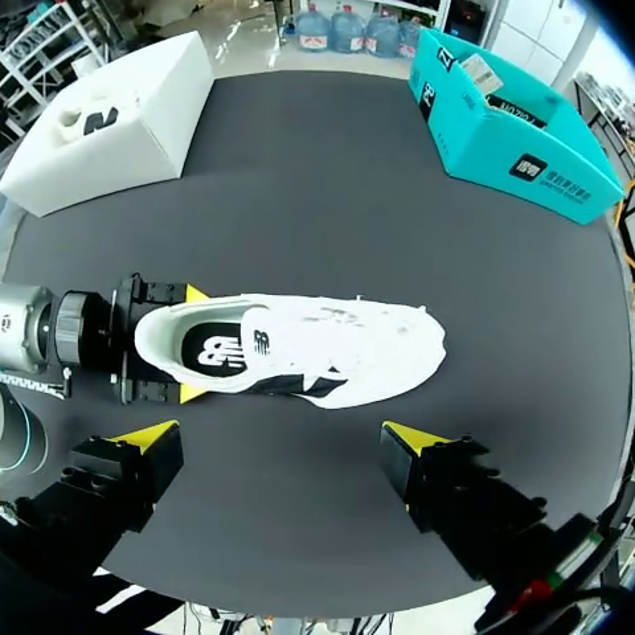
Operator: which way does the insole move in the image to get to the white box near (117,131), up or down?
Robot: Up
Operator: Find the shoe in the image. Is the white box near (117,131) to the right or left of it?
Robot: Left
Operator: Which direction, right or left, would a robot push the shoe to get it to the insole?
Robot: Left
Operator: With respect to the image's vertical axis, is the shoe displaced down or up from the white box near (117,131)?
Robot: Down
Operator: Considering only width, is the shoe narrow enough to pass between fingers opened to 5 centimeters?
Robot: Nope
